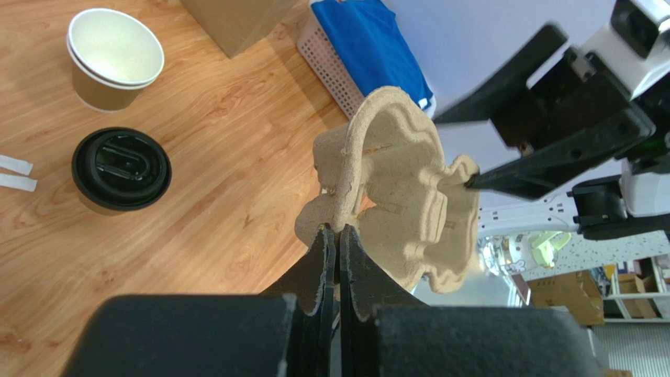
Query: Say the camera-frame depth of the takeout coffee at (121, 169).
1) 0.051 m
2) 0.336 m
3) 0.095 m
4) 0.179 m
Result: 2)
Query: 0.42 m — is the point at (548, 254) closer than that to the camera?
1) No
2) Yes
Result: 1)
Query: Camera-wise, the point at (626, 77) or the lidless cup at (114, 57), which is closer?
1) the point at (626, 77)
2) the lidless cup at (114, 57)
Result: 1)
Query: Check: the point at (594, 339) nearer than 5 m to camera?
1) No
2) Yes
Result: 2)
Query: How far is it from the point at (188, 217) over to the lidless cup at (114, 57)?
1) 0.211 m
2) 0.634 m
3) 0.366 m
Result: 1)
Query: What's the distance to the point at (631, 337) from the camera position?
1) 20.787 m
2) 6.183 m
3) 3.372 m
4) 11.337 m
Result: 3)
